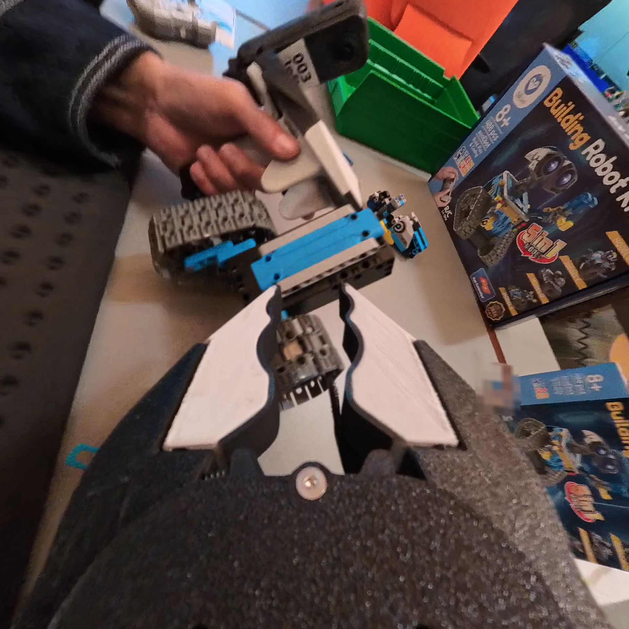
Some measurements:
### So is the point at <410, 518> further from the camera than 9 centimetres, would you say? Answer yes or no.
no

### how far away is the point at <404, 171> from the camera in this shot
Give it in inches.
roughly 20.5 inches

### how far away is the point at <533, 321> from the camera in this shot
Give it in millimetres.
roughly 507 millimetres

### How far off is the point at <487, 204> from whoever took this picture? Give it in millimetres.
roughly 427 millimetres

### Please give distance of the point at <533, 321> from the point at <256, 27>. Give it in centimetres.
roughly 76.3 centimetres

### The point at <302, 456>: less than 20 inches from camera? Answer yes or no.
yes

